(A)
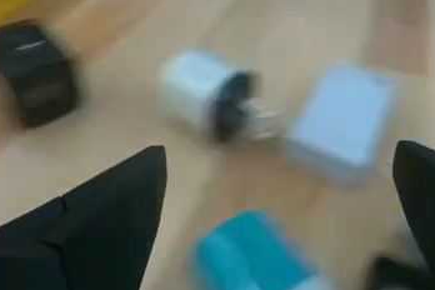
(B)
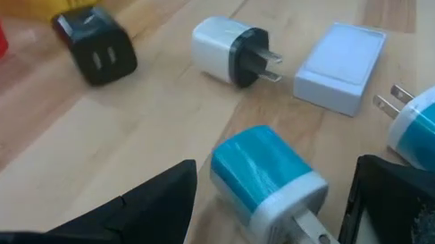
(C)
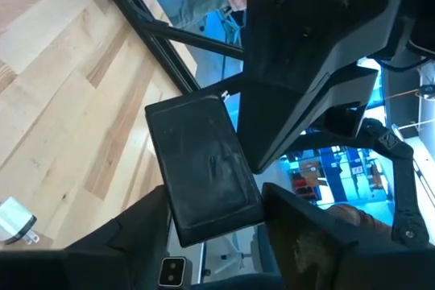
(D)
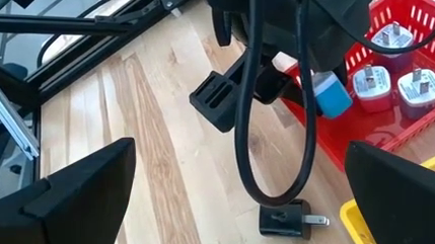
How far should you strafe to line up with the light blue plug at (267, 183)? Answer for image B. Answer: Left 6 millimetres.
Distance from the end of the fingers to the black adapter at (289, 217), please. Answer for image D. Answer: About 195 millimetres.
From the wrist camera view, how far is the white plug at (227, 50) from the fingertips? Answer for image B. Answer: About 77 millimetres.
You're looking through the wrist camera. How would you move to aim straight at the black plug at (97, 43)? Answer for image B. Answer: Left 99 millimetres / up 39 millimetres.
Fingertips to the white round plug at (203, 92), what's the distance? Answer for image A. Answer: About 78 millimetres.
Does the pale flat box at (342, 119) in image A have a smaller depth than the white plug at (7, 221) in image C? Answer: Yes.
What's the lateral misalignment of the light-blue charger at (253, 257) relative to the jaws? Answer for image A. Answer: Left 9 millimetres.
